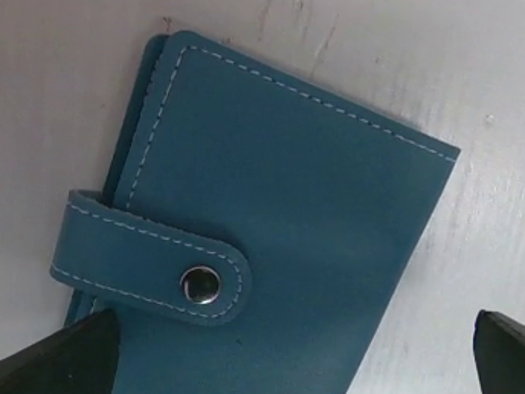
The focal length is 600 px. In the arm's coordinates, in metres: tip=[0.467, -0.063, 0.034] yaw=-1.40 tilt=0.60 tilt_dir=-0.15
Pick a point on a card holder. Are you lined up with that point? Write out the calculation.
Card holder: pixel (267, 292)
Where the gripper would land, going straight down: (291, 316)
Offset right in the image ≈ -0.007 m
Offset up in the image ≈ 0.008 m
Image right, in the arm's axes = (cos(yaw), sin(yaw)) = (cos(-1.40), sin(-1.40)) = (0.170, -0.985)
Image up, in the arm's axes = (-sin(yaw), cos(yaw)) = (0.985, 0.170)
Move = offset right × image right + offset up × image up = -0.007 × (0.170, -0.985) + 0.008 × (0.985, 0.170) = (0.007, 0.008) m
Goal = tip + move = (0.467, -0.063) + (0.007, 0.008) = (0.474, -0.055) m
Distance to move = √(0.007² + 0.008²) = 0.011 m
Lined up (within 0.02 m)? 0.011 < 0.02, so yes
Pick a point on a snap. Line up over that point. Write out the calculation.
Snap: pixel (200, 284)
Where the gripper would land, going straight down: (291, 316)
Offset right in the image ≈ -0.023 m
Offset up in the image ≈ 0.012 m
Image right, in the arm's axes = (cos(yaw), sin(yaw)) = (cos(-1.40), sin(-1.40)) = (0.170, -0.985)
Image up, in the arm's axes = (-sin(yaw), cos(yaw)) = (0.985, 0.170)
Move = offset right × image right + offset up × image up = -0.023 × (0.170, -0.985) + 0.012 × (0.985, 0.170) = (0.008, 0.025) m
Goal = tip + move = (0.467, -0.063) + (0.008, 0.025) = (0.475, -0.038) m
Distance to move = √(0.008² + 0.025²) = 0.026 m
Lined up before the move (within 0.02 m)? 0.026 ≥ 0.02, so no
